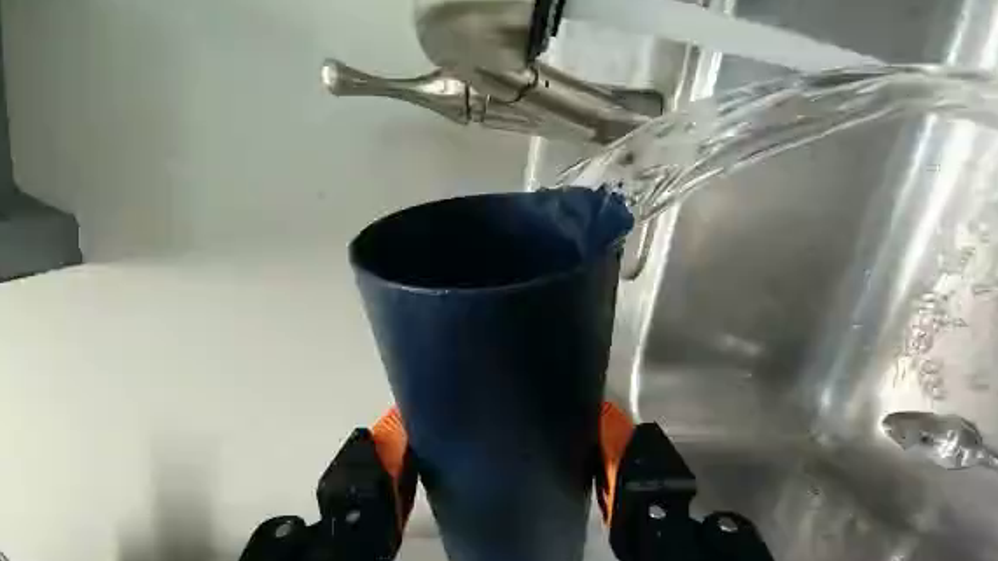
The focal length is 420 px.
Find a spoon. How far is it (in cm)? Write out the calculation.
Pixel: (932, 437)
Edge pixels: (960, 468), (970, 422)
Size in pixels = sqrt((970 - 960)^2 + (468 - 422)^2) = 47 px
Physical size: about 3.4 cm
Depth = focal length * physical size / size in pixels = 420 * 3.4 / 47 = 30.4 cm
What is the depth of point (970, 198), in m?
0.291
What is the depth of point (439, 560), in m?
0.483
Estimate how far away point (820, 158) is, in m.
0.328
